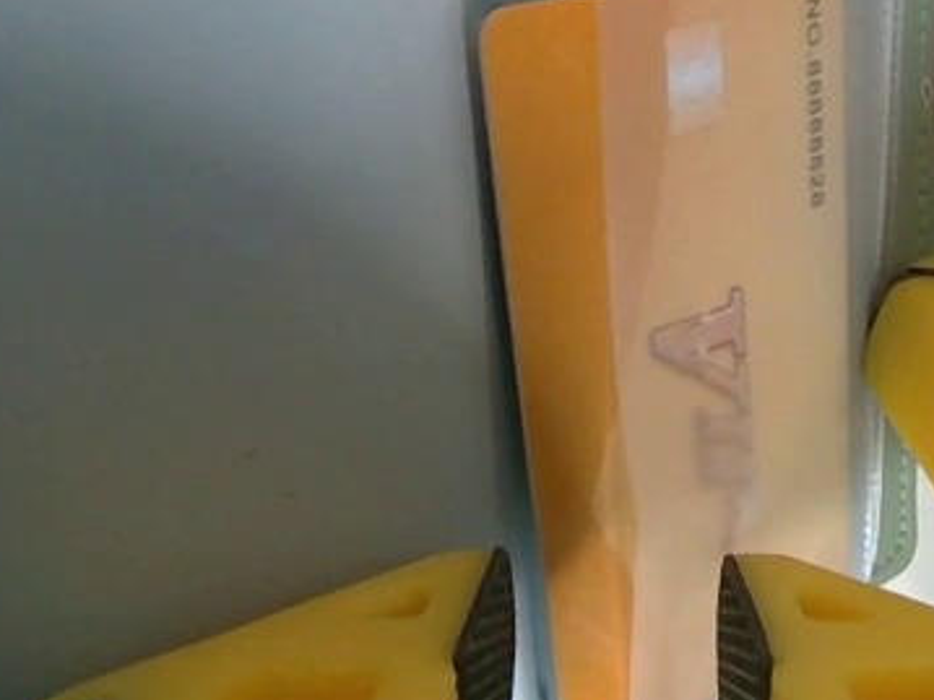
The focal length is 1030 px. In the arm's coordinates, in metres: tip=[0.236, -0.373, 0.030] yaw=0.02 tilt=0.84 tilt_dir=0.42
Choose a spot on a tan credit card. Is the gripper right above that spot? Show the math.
Tan credit card: pixel (667, 115)
Spot straight below the gripper: (523, 552)
Error right in the picture ~ 0.015 m
Error up in the picture ~ 0.043 m
Picture right, in the arm's axes = (cos(yaw), sin(yaw)) = (cos(0.02), sin(0.02)) = (1.000, 0.020)
Picture up, in the arm's axes = (-sin(yaw), cos(yaw)) = (-0.020, 1.000)
Move = error right * picture right + error up * picture up = 0.015 * (1.000, 0.020) + 0.043 * (-0.020, 1.000) = (0.014, 0.043) m
Target = tip + move = (0.236, -0.373) + (0.014, 0.043) = (0.250, -0.330) m
Length of the move = sqrt(0.014**2 + 0.043**2) = 0.045 m
Lined up (within 0.02 m)? 0.045 >= 0.02, so no
